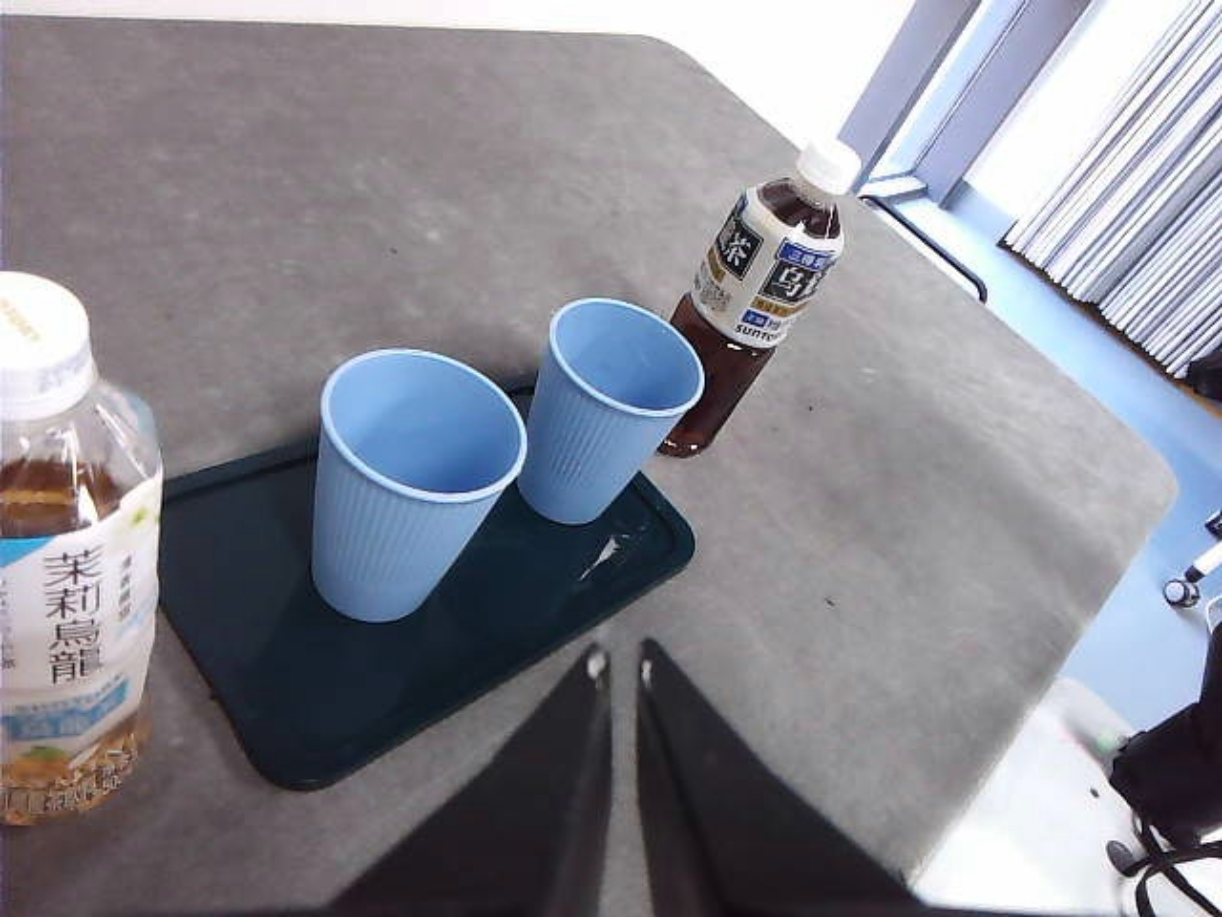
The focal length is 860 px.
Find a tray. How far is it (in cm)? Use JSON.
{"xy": [319, 692], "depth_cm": 37.2}
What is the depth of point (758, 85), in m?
1.370
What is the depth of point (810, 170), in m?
0.457
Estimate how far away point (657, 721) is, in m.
0.096
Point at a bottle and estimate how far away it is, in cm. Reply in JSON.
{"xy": [778, 243], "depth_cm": 46.0}
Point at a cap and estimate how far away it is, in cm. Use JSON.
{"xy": [48, 373], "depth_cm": 18.6}
